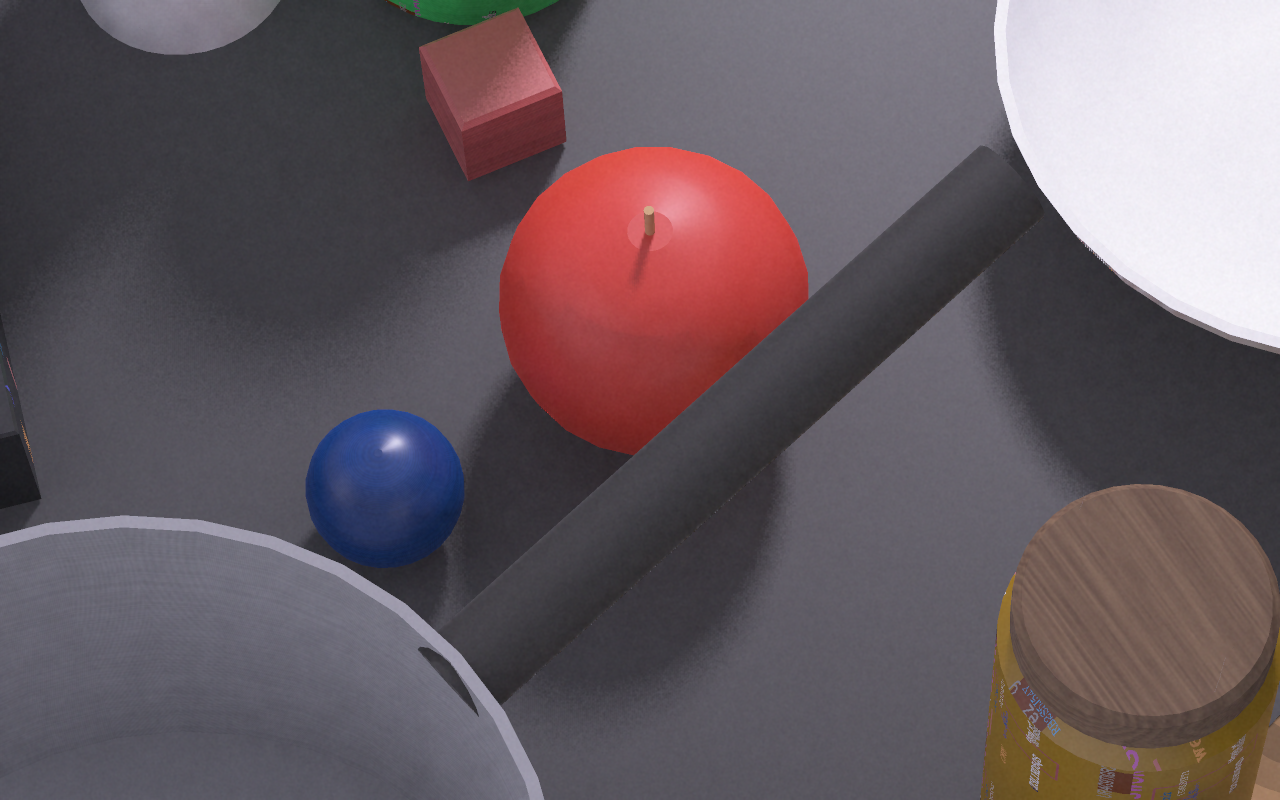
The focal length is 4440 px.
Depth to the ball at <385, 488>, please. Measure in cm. 109.1
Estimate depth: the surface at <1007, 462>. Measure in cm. 113.1
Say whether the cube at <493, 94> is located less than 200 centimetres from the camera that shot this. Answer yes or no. yes
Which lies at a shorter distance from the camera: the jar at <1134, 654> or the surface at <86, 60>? jar at <1134, 654>
